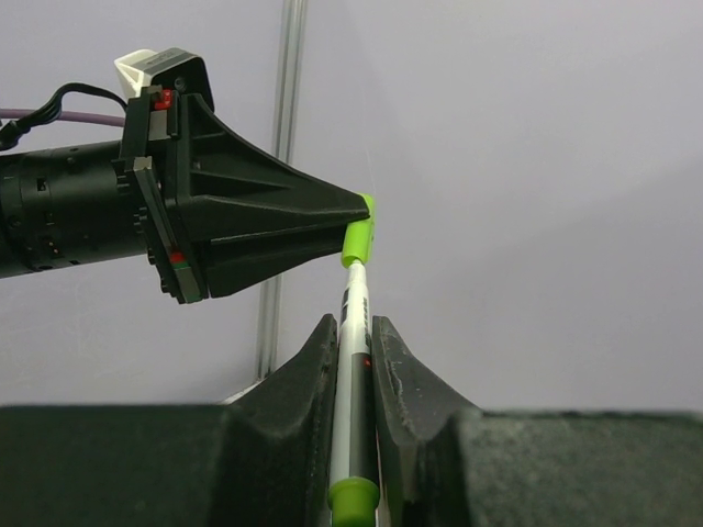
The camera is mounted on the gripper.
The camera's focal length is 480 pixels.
Input: Depth to the spot at pixel x=368, y=118, please. [centimetres] Round it. Spell it out.
Output: eighty-three centimetres
Input: Which object lies further away from the lens, the spot at pixel x=390, y=399 or the spot at pixel x=270, y=316?
Output: the spot at pixel x=270, y=316
Input: How far is the spot at pixel x=141, y=27 from where the picture was taken (centimetres)? Round it. Spell it out.
Output: sixty-five centimetres
